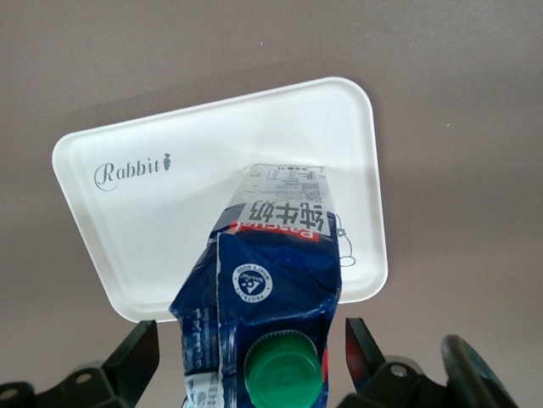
Which way should the tray at pixel (170,221) slide to reach the nearer side edge of the photo, right or left?
[A] left [B] right
Answer: A
Is it false that the tray at pixel (170,221) sits right of the photo's centre?
[A] no [B] yes
Answer: B
